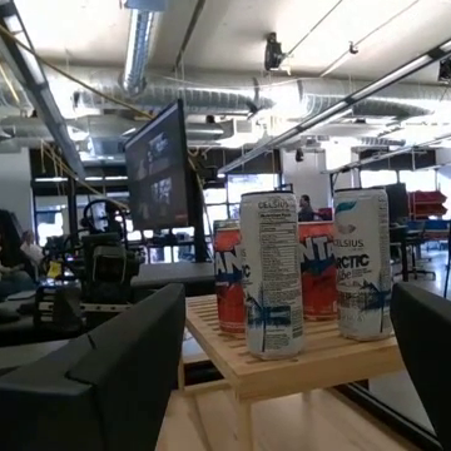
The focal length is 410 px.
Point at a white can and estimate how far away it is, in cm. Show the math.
Position in the image: (267, 213)
Endpoints: (266, 191), (276, 358)
Apparent span = sqrt((276 - 266)**2 + (358 - 191)**2) = 167 px
True span ~ 15.3 cm
Distance = focal length * true span / apparent span = 410 * 15.3 / 167 = 37.6 cm
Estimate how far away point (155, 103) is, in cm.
420.4
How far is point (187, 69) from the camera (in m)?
4.114
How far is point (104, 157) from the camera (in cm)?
509.0
